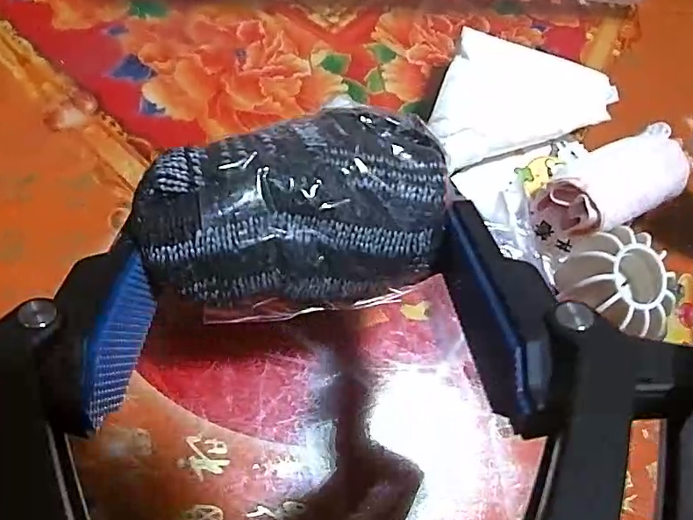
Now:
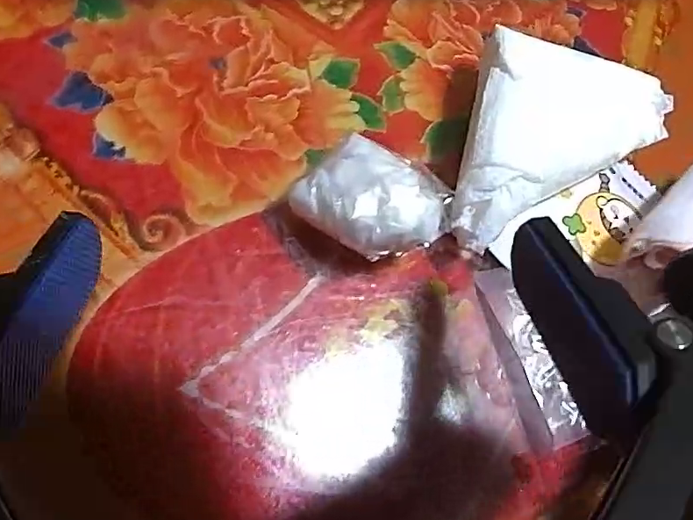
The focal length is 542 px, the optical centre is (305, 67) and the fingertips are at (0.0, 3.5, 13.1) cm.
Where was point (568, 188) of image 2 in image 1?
[521, 149]
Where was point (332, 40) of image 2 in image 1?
[330, 40]
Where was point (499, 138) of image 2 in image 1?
[452, 100]
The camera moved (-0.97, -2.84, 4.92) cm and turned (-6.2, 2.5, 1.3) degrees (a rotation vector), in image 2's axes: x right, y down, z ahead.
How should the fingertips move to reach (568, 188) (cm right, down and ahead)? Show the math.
Same point in image 1: (521, 149)
Lens distortion: noticeable, but triangulation still works here
With the camera's turn undone = (521, 149) rotated by (6.2, -2.5, -1.3) degrees = (493, 84)
Parallax in y = 84 − 188 = -104 px
Pixels from centre = 84 − 67 = 17 px
Depth = (focal length × move down − pixels from centre × move ahead) ÷ parallax = (542 × (-2.84) − 17 × 4.92) ÷ (-104) = (-1539.28 − 83.64) ÷ (-104) = -1622.92 ÷ (-104) = 15.6 cm
Right of the camera ≈ 8.5 cm
Down from the camera ≈ 3.9 cm
Offset = (right, down, depth) − fingertips = (8.5, 3.9, 15.6) − (0.0, 3.5, 13.1) = (8.5, 0.4, 2.5) cm
If I closed now, would that point be between the fingertips? no
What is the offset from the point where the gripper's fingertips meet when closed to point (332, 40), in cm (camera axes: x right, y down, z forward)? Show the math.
Same point in image 1: (330, 40)
Lens distortion: small
With the camera's turn undone = (330, 40) rotated by (6.2, -2.5, -1.3) degrees = (305, -20)
Parallax in y = -20 − 40 = -60 px
Pixels from centre = -20 − 67 = -87 px
Depth = (focal length × move down − pixels from centre × move ahead) ÷ parallax = (542 × (-2.84) − (-87) × 4.92) ÷ (-60) = (-1539.28 − (-428.04)) ÷ (-60) = -1111.24 ÷ (-60) = 18.5 cm
Right of the camera = (x − centre x) × depth ÷ focal length = (332 − 305) × 18.5 ÷ 542 = 0.9 cm
Down from the camera = (y − centre y) × depth ÷ focal length = (40 − 67) × 18.5 ÷ 542 = -0.9 cm
Offset = (right, down, depth) − fingertips = (0.9, -0.9, 18.5) − (0.0, 3.5, 13.1) = (0.9, -4.4, 5.4) cm
If I closed now, would that point be between the fingertips? no
